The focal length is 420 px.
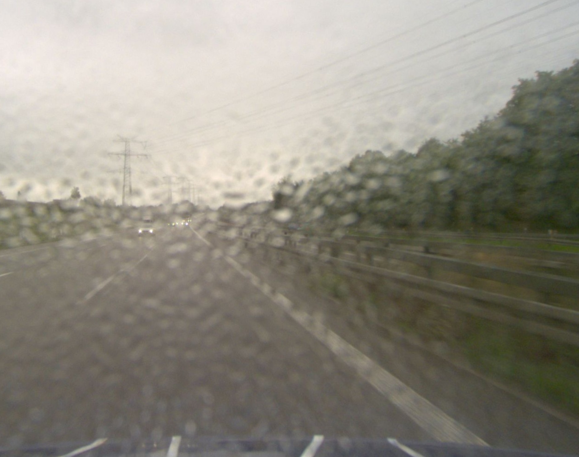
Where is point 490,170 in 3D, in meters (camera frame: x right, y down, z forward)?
(20.74, -6.51, 54.61)

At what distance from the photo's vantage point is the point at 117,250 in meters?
23.1

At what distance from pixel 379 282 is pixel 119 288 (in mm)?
6053

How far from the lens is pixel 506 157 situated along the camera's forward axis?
5334cm

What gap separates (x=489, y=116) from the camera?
196 feet

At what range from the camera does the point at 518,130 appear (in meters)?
54.7

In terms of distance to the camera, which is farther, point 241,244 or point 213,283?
point 241,244

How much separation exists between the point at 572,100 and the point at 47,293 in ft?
190

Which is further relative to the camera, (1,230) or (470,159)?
(470,159)

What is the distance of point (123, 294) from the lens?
9172 millimetres

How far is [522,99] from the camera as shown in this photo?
61172mm

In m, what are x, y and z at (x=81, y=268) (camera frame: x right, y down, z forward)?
(-7.73, 1.50, 14.14)

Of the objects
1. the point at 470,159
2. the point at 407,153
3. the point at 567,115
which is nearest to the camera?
the point at 567,115

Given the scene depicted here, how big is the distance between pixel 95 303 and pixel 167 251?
13878mm

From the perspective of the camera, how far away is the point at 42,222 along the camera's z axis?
58556mm

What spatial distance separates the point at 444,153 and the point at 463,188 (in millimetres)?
5529

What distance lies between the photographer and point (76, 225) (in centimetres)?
6889

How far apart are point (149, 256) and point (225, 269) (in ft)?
22.3

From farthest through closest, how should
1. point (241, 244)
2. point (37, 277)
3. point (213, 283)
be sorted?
point (241, 244), point (37, 277), point (213, 283)

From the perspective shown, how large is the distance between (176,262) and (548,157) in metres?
44.7

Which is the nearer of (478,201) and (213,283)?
(213,283)

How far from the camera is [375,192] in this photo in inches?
3253

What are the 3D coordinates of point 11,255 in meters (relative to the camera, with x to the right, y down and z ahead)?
(-15.39, 1.53, 20.15)
